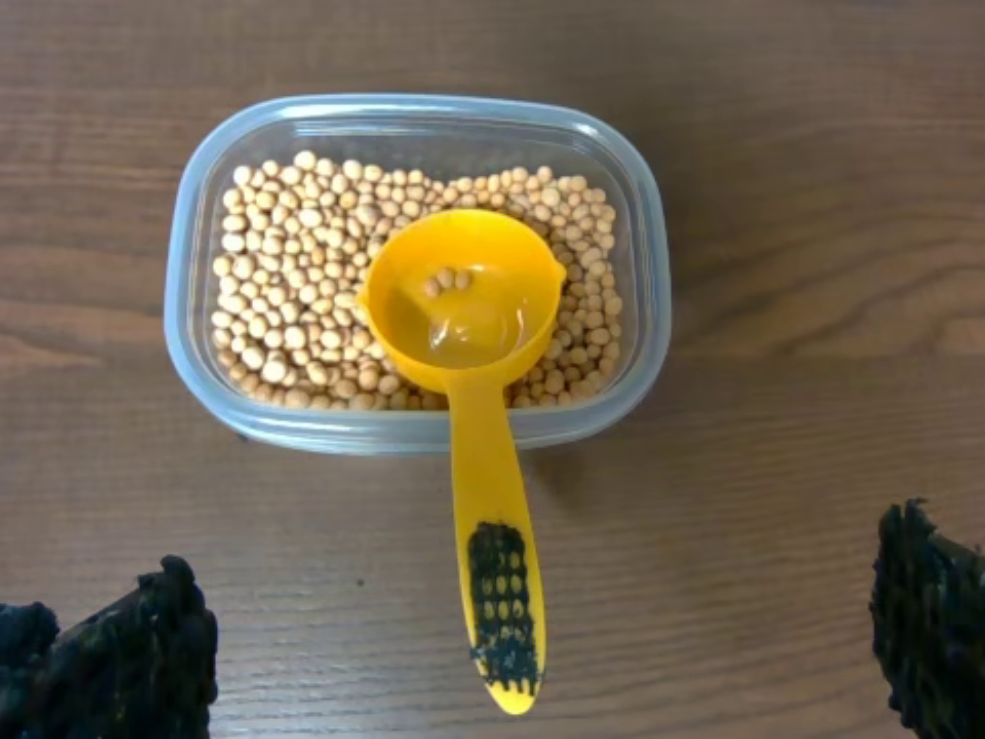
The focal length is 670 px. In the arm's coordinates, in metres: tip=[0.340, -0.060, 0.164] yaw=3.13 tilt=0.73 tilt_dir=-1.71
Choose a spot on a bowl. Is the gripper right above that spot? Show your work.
Bowl: pixel (452, 136)
Spot straight below the gripper: (478, 591)
Offset right in the picture ≈ -0.013 m
Offset up in the picture ≈ 0.154 m
Picture right, in the arm's axes = (cos(yaw), sin(yaw)) = (cos(3.13), sin(3.13)) = (-1.000, 0.012)
Picture up, in the arm's axes = (-sin(yaw), cos(yaw)) = (-0.012, -1.000)
Move = offset right × picture right + offset up × picture up = -0.013 × (-1.000, 0.012) + 0.154 × (-0.012, -1.000) = (0.011, -0.154) m
Target = tip + move = (0.340, -0.060) + (0.011, -0.154) = (0.351, -0.214) m
Length of the move = √(0.011² + (-0.154)²) = 0.154 m
Lined up (within 0.02 m)? 0.154 ≥ 0.02, so no
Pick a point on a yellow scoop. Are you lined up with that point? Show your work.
Yellow scoop: pixel (462, 331)
Spot straight below the gripper: (478, 591)
Offset right in the picture ≈ -0.006 m
Offset up in the picture ≈ 0.088 m
Picture right, in the arm's axes = (cos(yaw), sin(yaw)) = (cos(3.13), sin(3.13)) = (-1.000, 0.012)
Picture up, in the arm's axes = (-sin(yaw), cos(yaw)) = (-0.012, -1.000)
Move = offset right × picture right + offset up × picture up = -0.006 × (-1.000, 0.012) + 0.088 × (-0.012, -1.000) = (0.005, -0.088) m
Target = tip + move = (0.340, -0.060) + (0.005, -0.088) = (0.345, -0.148) m
Length of the move = √(0.005² + (-0.088)²) = 0.088 m
Lined up (within 0.02 m)? 0.088 ≥ 0.02, so no
